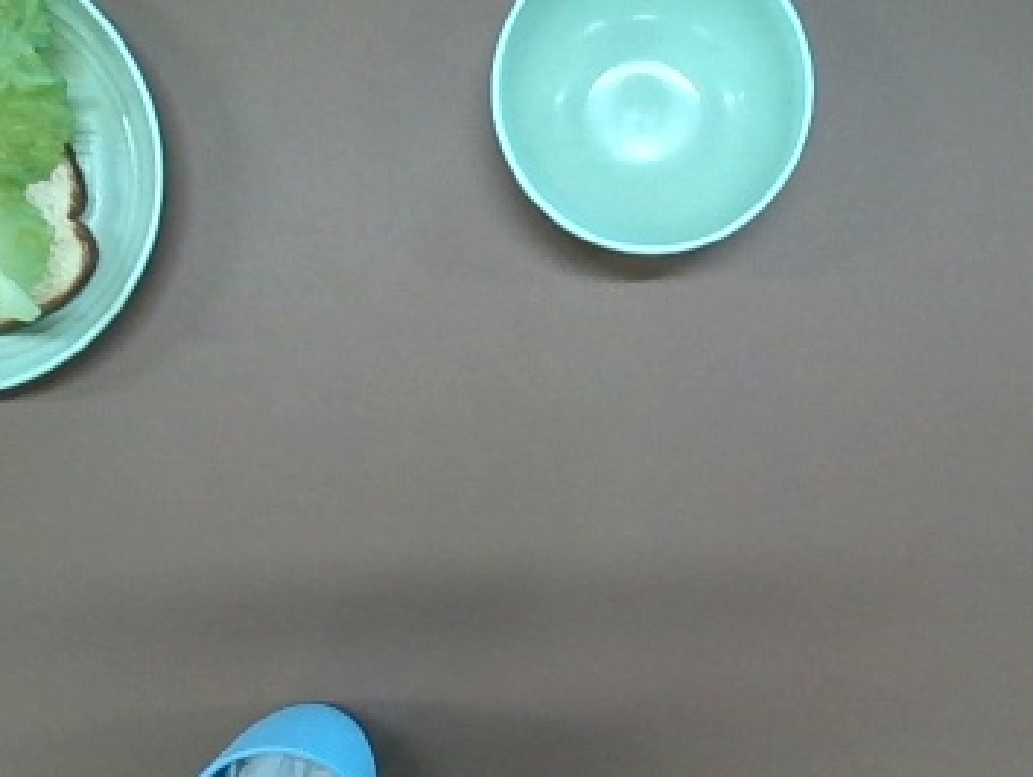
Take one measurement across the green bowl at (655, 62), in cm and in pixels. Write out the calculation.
Actual size ~ 13.6 cm
Edges: (491, 89), (812, 89)
Apparent size = 812 - 491 = 321 px
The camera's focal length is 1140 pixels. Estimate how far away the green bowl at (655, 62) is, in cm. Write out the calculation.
Depth = focal length * actual size / apparent size = 1140 * 13.6 / 321 = 48.3 cm
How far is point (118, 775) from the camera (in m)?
0.55
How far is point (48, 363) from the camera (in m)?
0.50
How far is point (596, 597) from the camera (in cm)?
54.8
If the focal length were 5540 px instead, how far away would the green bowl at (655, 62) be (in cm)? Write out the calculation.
Depth = focal length * actual size / apparent size = 5540 * 13.6 / 321 = 234.7 cm
